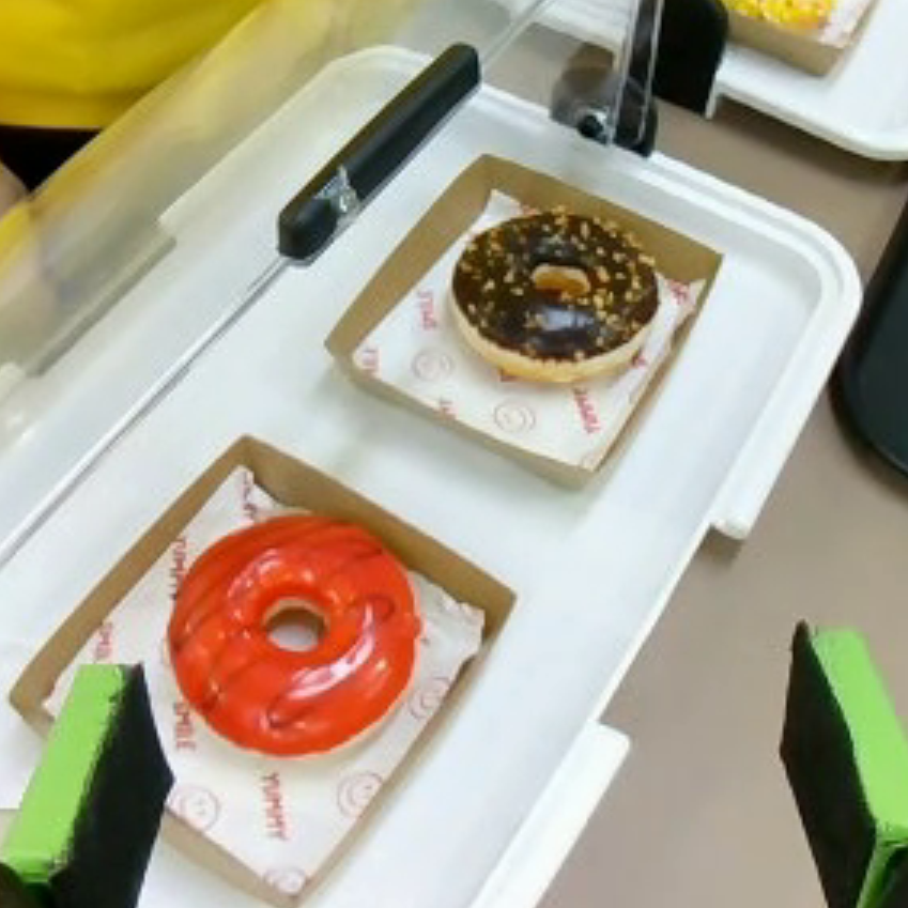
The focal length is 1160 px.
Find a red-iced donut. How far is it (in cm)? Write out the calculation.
Position in the image: (271, 697)
Endpoints: (173, 666), (413, 606)
Span in pixels = √((413 - 173)² + (666 - 606)²) = 247 px
Physical span ≈ 8.9 cm
Distance = focal length · physical span / span in pixels = 1160 · 8.9 / 247 = 41.8 cm
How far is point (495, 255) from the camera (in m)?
0.526
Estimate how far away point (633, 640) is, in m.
0.423
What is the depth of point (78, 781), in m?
0.110
